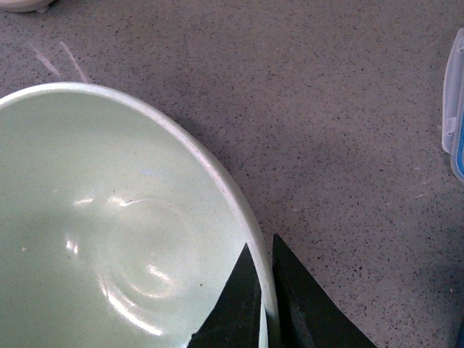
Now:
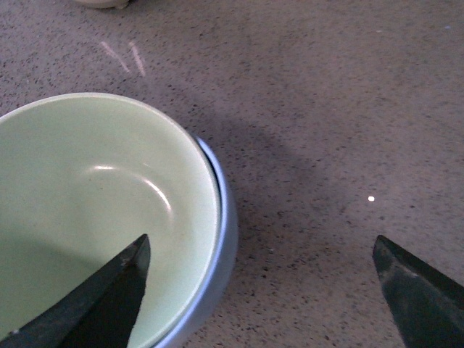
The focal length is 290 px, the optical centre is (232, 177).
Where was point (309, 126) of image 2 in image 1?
[212, 101]
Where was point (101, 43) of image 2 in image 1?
[25, 43]
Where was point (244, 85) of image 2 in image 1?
[156, 71]
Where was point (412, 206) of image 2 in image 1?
[298, 157]
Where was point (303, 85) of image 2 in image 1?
[206, 68]
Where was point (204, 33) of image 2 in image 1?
[119, 30]
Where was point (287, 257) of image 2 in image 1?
hidden
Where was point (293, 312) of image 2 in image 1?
hidden
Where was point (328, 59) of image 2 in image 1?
[226, 45]
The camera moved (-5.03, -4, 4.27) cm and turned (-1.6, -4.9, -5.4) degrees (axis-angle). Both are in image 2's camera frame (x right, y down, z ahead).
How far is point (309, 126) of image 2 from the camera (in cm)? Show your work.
In image 1: (212, 101)
Lens distortion: small
Without the rotation = (212, 101) rotated by (1.6, 4.9, 5.4) degrees = (244, 92)
Disparity in x = 244 − 309 = -65 px
Pixels from centre = 244 − 232 = 12 px
Depth = (focal length × move right − pixels from centre × move ahead) ÷ disparity = (290 × (-5.03) − 12 × 4.27) ÷ (-65) = (-1458.7 − 51.24) ÷ (-65) = -1509.94 ÷ (-65) = 23.2 cm
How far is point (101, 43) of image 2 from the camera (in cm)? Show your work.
In image 1: (25, 43)
Lens distortion: small
Without the rotation = (25, 43) rotated by (1.6, 4.9, 5.4) degrees = (71, 23)
Disparity in x = 71 − 101 = -30 px
Pixels from centre = 71 − 232 = -161 px
Depth = (focal length × move right − pixels from centre × move ahead) ÷ disparity = (290 × (-5.03) − (-161) × 4.27) ÷ (-30) = (-1458.7 − (-687.47)) ÷ (-30) = -771.23 ÷ (-30) = 25.7 cm
